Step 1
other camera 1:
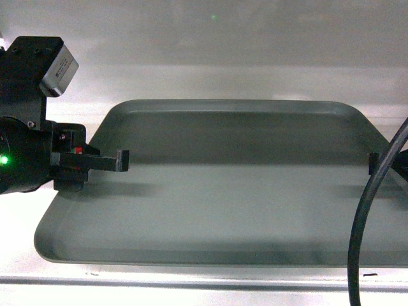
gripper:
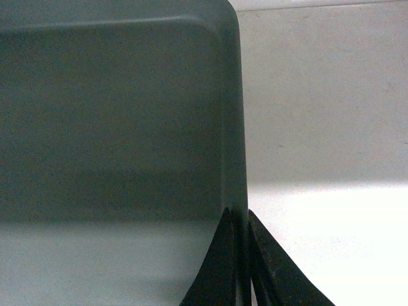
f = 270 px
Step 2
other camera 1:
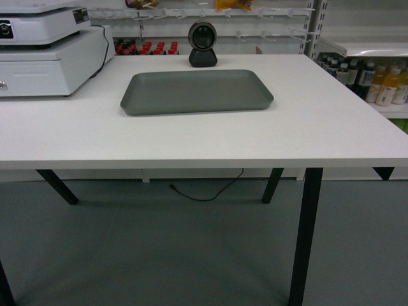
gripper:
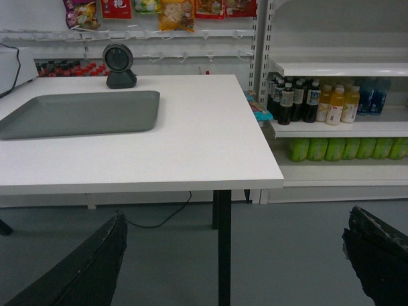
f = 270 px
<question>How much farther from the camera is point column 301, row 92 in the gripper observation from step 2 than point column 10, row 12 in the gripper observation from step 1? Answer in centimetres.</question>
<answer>117.4cm</answer>
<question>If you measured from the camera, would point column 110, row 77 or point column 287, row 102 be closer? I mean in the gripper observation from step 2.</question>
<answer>Point column 110, row 77</answer>
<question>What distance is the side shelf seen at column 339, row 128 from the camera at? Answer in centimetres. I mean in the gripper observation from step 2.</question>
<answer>Approximately 132.4cm</answer>
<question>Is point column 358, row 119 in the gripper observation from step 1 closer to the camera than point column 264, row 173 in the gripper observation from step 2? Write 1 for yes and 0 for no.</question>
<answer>1</answer>
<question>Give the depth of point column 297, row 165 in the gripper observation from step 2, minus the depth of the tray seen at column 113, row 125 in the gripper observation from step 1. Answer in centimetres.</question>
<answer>137.7cm</answer>
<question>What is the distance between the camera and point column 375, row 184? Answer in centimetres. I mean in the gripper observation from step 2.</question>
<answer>Approximately 139.1cm</answer>
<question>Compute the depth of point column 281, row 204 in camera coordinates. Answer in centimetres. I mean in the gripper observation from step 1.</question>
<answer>Approximately 19.6cm</answer>
